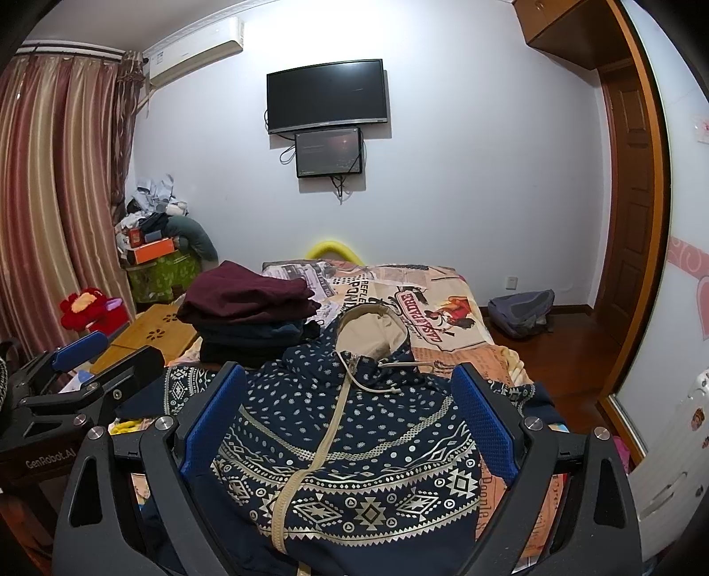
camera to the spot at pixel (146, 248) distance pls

131.5 cm.

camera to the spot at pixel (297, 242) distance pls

171.5 cm.

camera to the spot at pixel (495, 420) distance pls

7.2 cm.

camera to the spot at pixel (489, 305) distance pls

154.6 cm.

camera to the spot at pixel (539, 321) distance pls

136.9 cm.

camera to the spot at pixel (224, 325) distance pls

50.2 cm.

